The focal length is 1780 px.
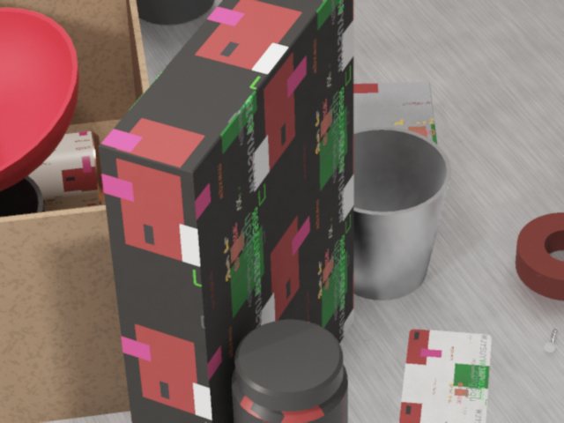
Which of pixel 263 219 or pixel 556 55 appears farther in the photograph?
pixel 556 55

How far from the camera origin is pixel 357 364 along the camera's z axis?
3.801ft

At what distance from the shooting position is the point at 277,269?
1.019 metres

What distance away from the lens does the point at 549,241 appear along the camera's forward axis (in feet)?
4.015

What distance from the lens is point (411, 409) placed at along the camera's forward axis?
1.127m

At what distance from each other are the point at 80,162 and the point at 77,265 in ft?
0.684

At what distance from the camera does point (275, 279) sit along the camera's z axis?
1.021m

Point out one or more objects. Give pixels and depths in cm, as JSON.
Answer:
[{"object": "jar", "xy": [290, 375], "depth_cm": 95.4}]

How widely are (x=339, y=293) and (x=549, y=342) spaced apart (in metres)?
0.142

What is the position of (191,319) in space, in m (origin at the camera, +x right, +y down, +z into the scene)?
(-0.048, 0.057, 0.940)

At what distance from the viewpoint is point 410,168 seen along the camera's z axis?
1209 millimetres

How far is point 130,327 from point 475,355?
286mm

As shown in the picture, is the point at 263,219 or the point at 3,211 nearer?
the point at 263,219

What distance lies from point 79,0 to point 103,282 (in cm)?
29.6

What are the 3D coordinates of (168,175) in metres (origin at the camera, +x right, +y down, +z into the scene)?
(-0.056, -0.018, 0.878)

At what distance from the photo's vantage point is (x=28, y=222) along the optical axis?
3.341ft

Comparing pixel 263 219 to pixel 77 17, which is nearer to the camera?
pixel 263 219

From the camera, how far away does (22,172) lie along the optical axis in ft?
3.543
